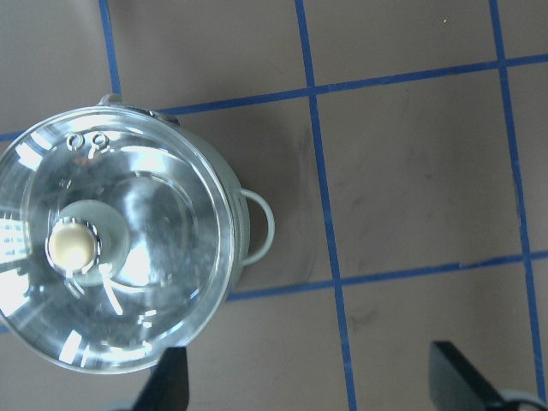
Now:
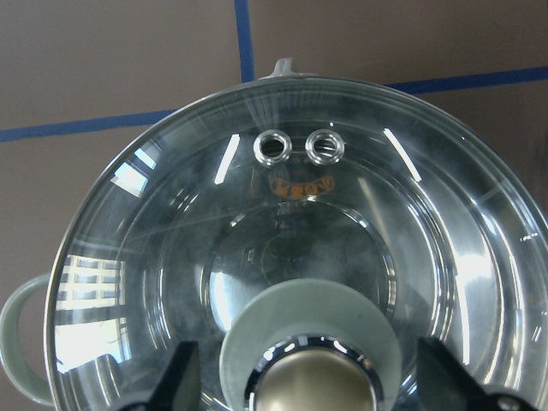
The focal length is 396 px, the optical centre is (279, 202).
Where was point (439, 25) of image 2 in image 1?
[233, 66]
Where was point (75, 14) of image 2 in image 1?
[9, 66]
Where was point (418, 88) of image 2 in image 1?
[222, 106]
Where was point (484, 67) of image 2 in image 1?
[262, 91]
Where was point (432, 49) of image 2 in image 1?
[230, 81]
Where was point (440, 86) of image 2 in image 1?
[236, 104]
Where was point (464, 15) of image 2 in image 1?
[248, 60]
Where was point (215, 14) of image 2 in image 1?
[95, 64]
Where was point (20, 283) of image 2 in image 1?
out of view
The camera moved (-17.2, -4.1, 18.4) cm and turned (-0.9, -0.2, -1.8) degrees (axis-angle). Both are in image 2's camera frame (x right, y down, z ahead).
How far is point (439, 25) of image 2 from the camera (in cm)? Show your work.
Match in image 1: (233, 66)
Lens distortion: small
With the camera's turn undone = (233, 66) rotated by (0.9, 0.2, 1.8) degrees = (239, 58)
Disparity in x = 239 - 439 = -200 px
Pixels from centre = 239 - 279 = -40 px
Depth = (focal length * move right - pixels from centre * move ahead) / disparity = (396 * (-17.2) - (-40) * 18.4) / (-200) = (-6811.2 - (-736)) / (-200) = -6075.2 / (-200) = 30.4 cm
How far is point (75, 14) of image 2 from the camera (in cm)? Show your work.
Match in image 1: (9, 66)
Lens distortion: small
With the camera's turn undone = (9, 66) rotated by (0.9, 0.2, 1.8) degrees = (14, 51)
Disparity in x = 14 - 75 = -61 px
Pixels from centre = 14 - 279 = -265 px
Depth = (focal length * move right - pixels from centre * move ahead) / disparity = (396 * (-17.2) - (-265) * 18.4) / (-61) = (-6811.2 - (-4876)) / (-61) = -1935.2 / (-61) = 31.7 cm
